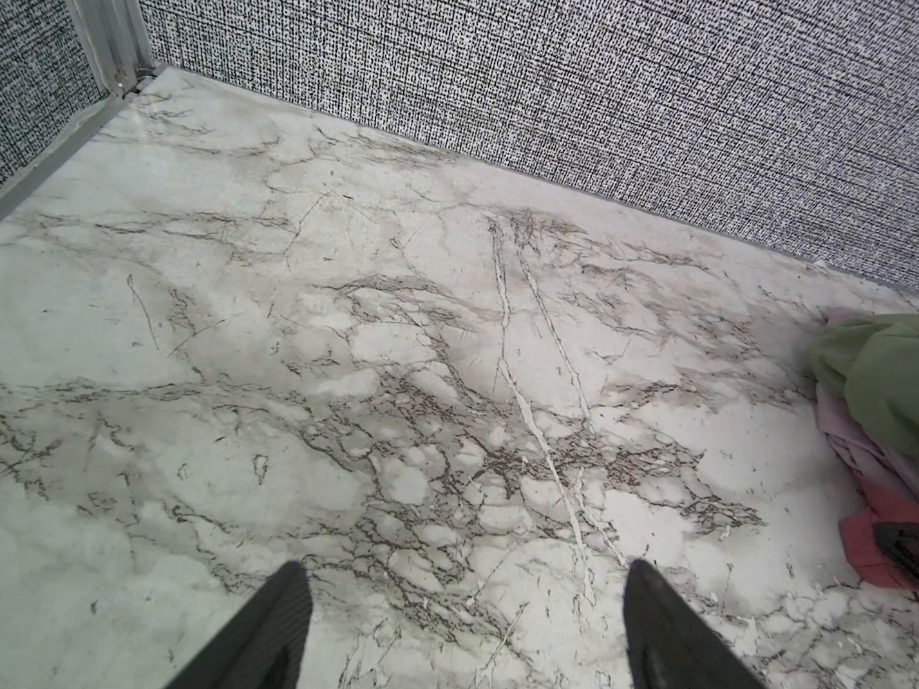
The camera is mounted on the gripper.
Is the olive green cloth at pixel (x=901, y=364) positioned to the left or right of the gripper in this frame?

The side of the gripper that the olive green cloth is on is the right.

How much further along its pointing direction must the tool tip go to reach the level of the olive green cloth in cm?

Depth-wise, along the approach, the olive green cloth lies in front of the fingers by 20.9 centimetres.

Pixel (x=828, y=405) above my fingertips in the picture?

Yes.

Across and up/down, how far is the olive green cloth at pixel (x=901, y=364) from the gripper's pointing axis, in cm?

To center the olive green cloth at pixel (x=901, y=364) on the tool axis, the gripper moves 32.6 centimetres to the right and 7.0 centimetres down.

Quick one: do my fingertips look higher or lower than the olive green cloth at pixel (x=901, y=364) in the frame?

In the frame, the fingertips appear lower than the olive green cloth at pixel (x=901, y=364).

